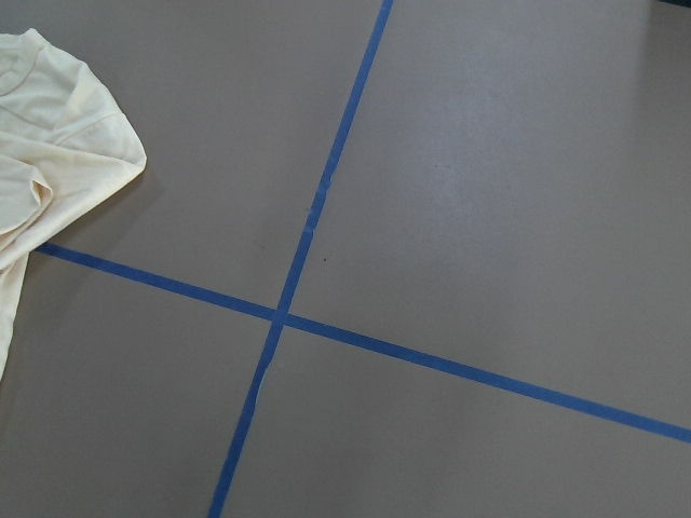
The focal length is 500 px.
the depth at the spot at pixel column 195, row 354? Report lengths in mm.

I'd say 401 mm.

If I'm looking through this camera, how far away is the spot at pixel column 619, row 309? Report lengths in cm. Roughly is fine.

Approximately 41 cm.

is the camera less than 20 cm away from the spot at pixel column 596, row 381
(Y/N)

N

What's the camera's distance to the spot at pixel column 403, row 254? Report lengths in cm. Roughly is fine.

Its depth is about 42 cm.

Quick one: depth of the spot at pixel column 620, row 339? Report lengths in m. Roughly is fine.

Approximately 0.40 m.

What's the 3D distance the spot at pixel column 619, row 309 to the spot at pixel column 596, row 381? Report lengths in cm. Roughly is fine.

Estimated: 6 cm.

